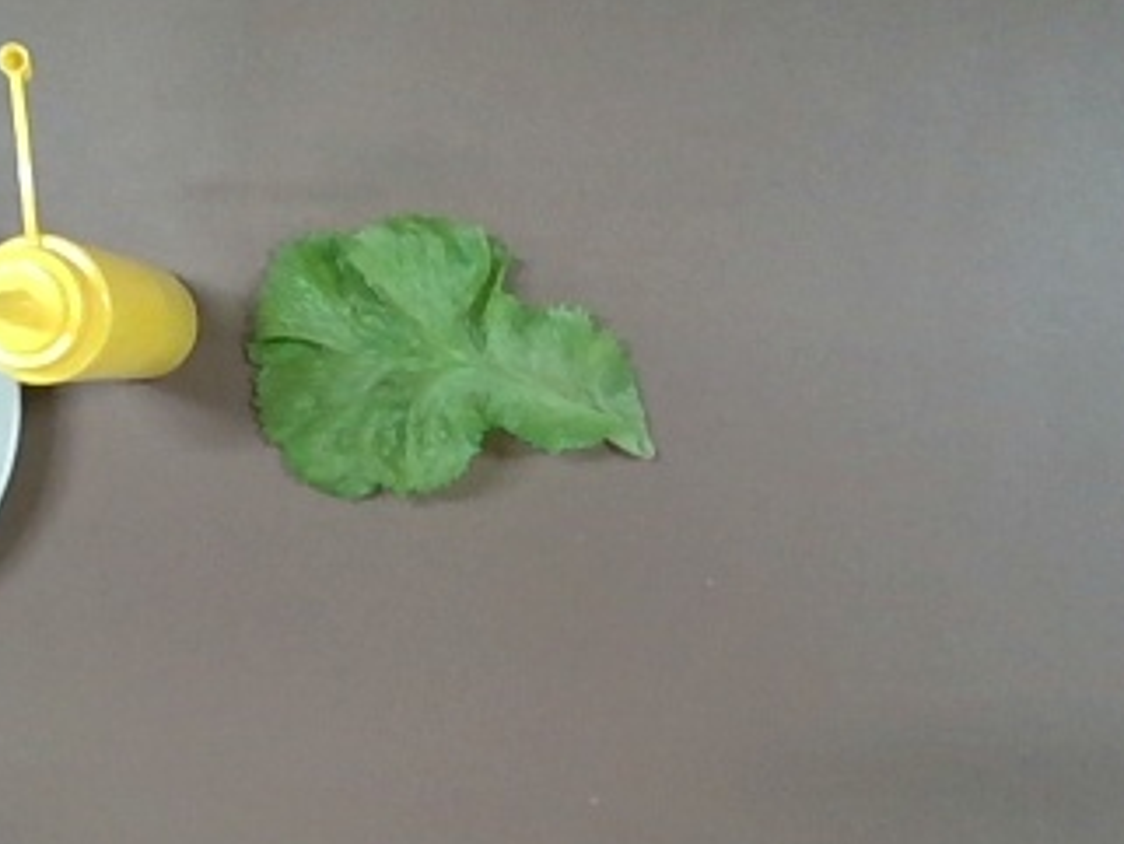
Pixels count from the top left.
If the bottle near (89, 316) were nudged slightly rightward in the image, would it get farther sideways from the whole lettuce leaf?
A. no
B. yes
A.

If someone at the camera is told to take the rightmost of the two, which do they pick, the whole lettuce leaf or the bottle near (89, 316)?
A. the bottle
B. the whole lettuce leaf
B.

